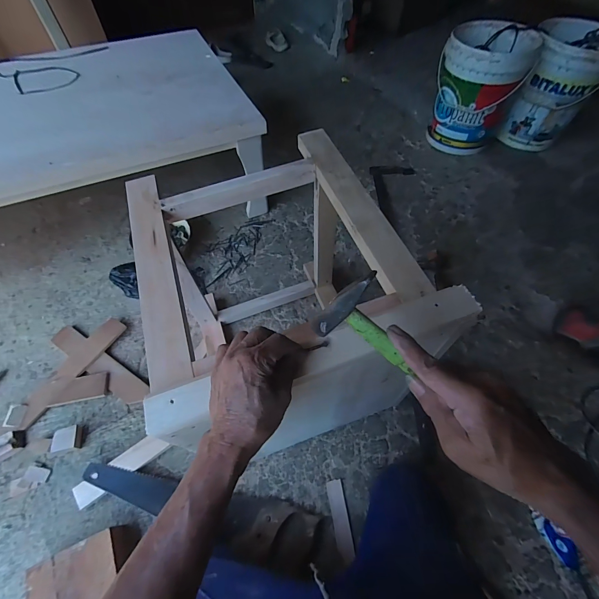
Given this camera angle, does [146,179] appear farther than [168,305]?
Yes

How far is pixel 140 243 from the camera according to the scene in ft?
1.707

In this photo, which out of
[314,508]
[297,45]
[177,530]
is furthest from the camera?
[297,45]

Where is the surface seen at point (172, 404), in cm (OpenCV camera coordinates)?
(-14.4, 12.0, 36.5)

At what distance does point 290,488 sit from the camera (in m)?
0.724

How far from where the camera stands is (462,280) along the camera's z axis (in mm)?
1044

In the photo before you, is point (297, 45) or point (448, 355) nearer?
point (448, 355)

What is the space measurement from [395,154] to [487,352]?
915 mm

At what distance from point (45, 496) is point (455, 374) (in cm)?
90.3

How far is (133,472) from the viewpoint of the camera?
722mm

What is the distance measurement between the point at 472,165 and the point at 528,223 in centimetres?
36.4

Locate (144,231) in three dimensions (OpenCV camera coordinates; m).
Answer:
(-0.256, -0.112, 0.533)

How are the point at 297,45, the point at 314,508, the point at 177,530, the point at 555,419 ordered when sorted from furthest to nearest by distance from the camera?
the point at 297,45, the point at 555,419, the point at 314,508, the point at 177,530

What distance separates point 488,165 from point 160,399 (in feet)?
4.951

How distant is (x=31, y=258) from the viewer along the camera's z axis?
3.586 feet

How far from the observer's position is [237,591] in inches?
19.62

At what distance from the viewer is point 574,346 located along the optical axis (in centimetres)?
91.3

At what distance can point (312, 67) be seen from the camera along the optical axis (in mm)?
1776

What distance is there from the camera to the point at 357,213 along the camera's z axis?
0.533 m

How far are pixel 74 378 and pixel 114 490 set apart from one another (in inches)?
12.09

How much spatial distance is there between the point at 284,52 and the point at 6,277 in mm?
1890

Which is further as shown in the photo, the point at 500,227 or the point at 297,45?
the point at 297,45

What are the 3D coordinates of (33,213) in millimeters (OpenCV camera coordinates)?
(-968, -311, 1172)
